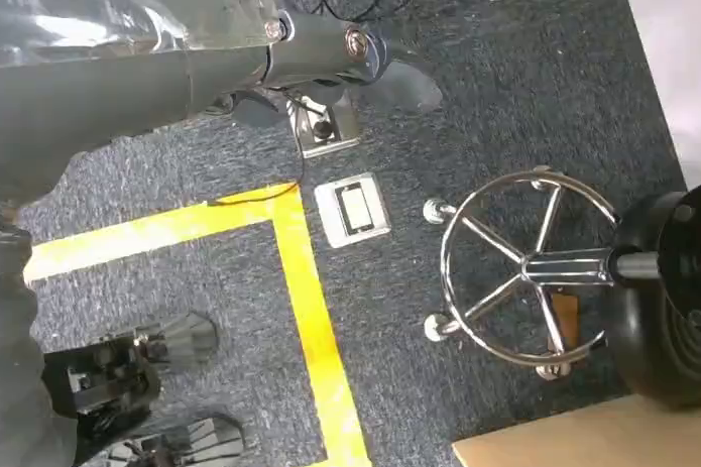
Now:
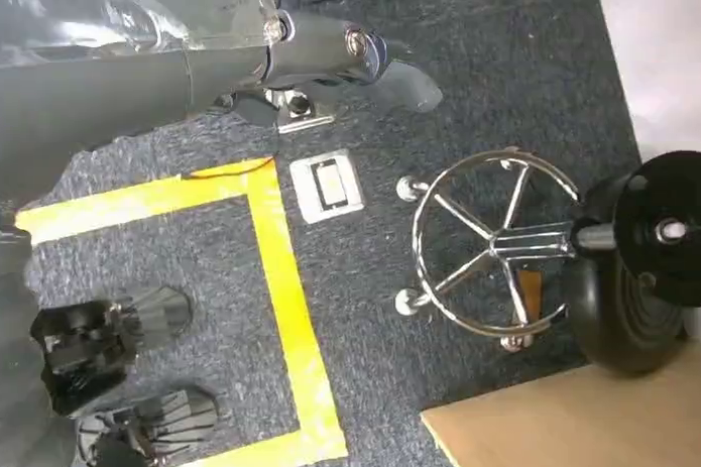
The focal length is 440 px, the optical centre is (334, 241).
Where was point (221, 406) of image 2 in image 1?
[247, 435]
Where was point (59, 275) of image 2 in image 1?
[90, 302]
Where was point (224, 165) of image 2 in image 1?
[249, 191]
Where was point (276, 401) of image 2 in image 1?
[303, 430]
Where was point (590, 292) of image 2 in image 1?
[632, 320]
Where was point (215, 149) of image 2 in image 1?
[240, 175]
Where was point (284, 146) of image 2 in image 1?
[309, 171]
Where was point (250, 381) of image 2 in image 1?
[276, 409]
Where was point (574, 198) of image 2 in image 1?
[611, 219]
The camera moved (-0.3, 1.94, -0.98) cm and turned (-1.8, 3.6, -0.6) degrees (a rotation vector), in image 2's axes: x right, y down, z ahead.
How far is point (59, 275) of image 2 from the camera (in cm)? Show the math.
Match in image 1: (90, 302)
Lens distortion: small
Corrected for the turn = (90, 302) rotated by (1.8, -3.6, 0.6) degrees = (53, 287)
Parallax in y = 287 - 275 = 12 px
Pixels from centre = 287 - 241 = 46 px
Depth = (focal length · move down - pixels from centre · move ahead) / parallax = (440 · 1.94 - 46 · (-0.98)) / 12 = (853.6 - (-45.08)) / 12 = 898.68 / 12 = 74.9 cm
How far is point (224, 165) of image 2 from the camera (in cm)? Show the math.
Match in image 1: (249, 191)
Lens distortion: small
Corrected for the turn = (249, 191) rotated by (1.8, -3.6, 0.6) degrees = (220, 175)
Parallax in y = 175 - 165 = 10 px
Pixels from centre = 175 - 241 = -66 px
Depth = (focal length · move down - pixels from centre · move ahead) / parallax = (440 · 1.94 - (-66) · (-0.98)) / 10 = (853.6 - 64.68) / 10 = 788.92 / 10 = 78.9 cm
